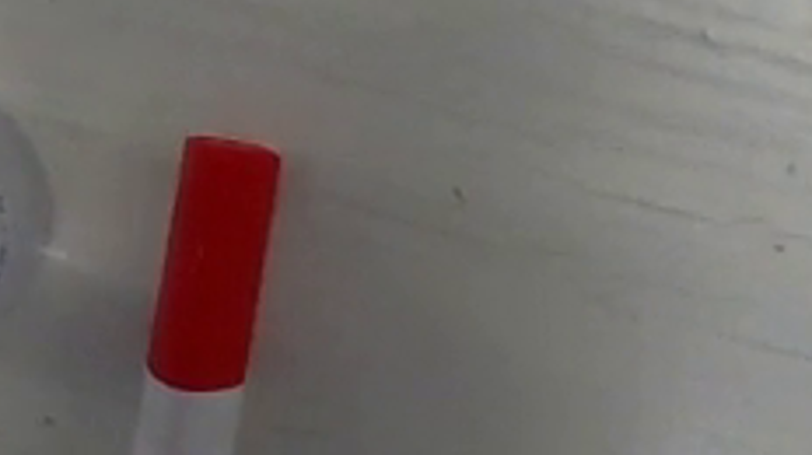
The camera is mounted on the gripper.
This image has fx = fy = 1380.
I'd like to know the width of the red cap at (218, 267). Use millimeters. No need to be exact.

The physical width of the red cap at (218, 267) comes out to 12 mm.

How far is the red cap at (218, 267) from where the picture was taken? Use millimeters. No need to be exact.

The range from the camera to the red cap at (218, 267) is 171 mm.

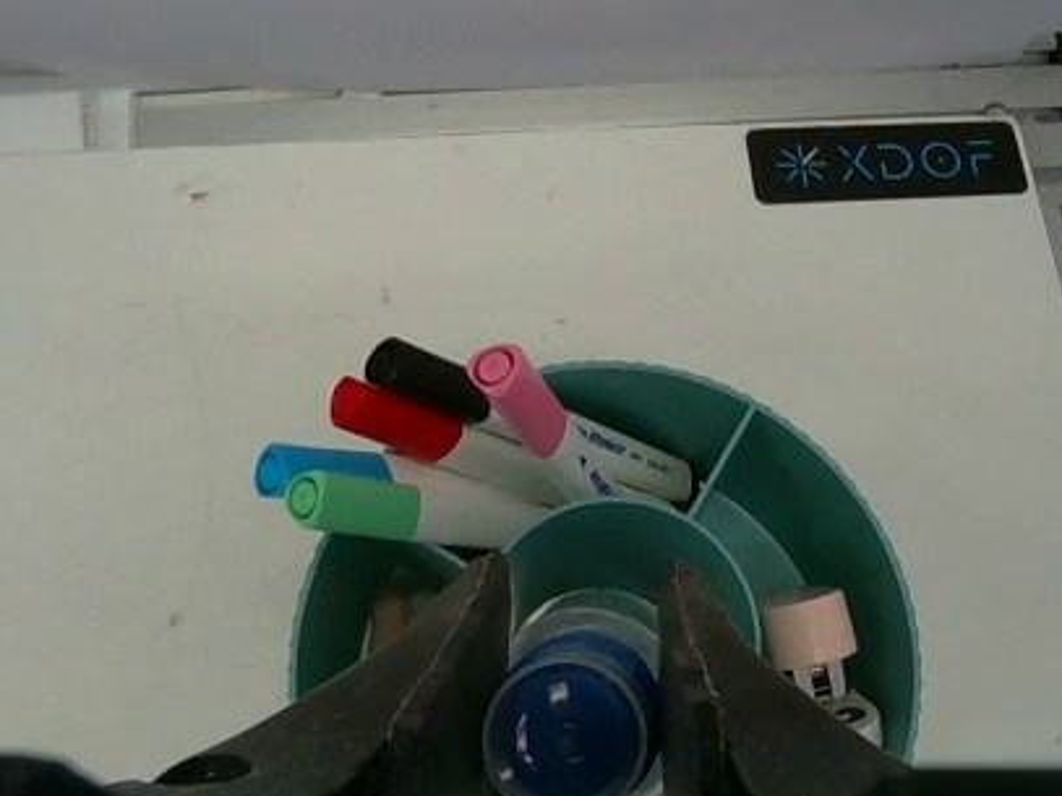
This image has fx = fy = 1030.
How far is the black-capped pen at (421, 374) from where the picture was taken? Use millimeters. No need to be exact.

The range from the camera to the black-capped pen at (421, 374) is 229 mm.

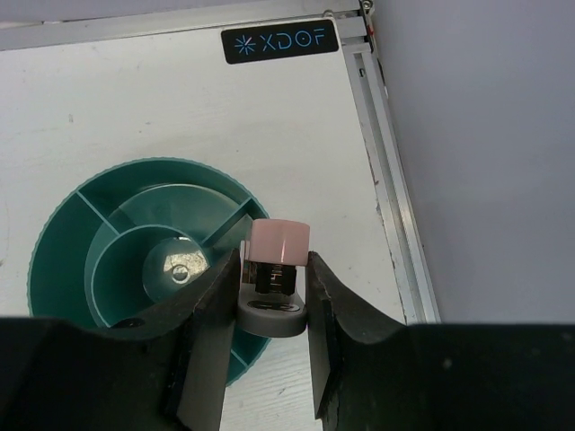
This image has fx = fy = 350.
How far is the black XDOF label at (279, 42) from where the picture was taken? Use millimeters. No need to be exact.

The range from the camera to the black XDOF label at (279, 42) is 337 mm.

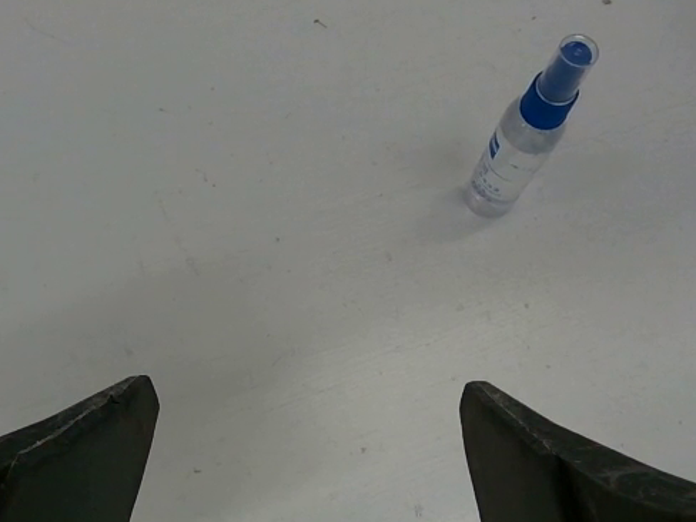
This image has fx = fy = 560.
How far is the standing blue-capped spray bottle at (522, 136) from where the picture was taken? Use millimeters. No need to be exact.

The range from the camera to the standing blue-capped spray bottle at (522, 136) is 275 mm.

